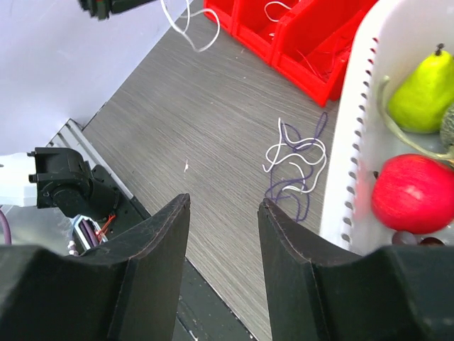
<question>Suppose a hand presses on the camera-view right side of the green pear and shoves it sideways; will the green pear go away from the gripper or toward the gripper?</question>
<answer>toward the gripper</answer>
<question>Using screen coordinates where y increases downward, is the dy needed to move a cursor from the red apple to the green pear positive or negative?</question>
<answer>negative</answer>
<question>Which answer, right or left, is the mistaken side of the gripper where the red apple sits in the camera view?</question>
<answer>left</answer>
<question>If your eyes travel up the frame, which of the red apple or the green pear is the final one they meet?</question>
<answer>the green pear</answer>
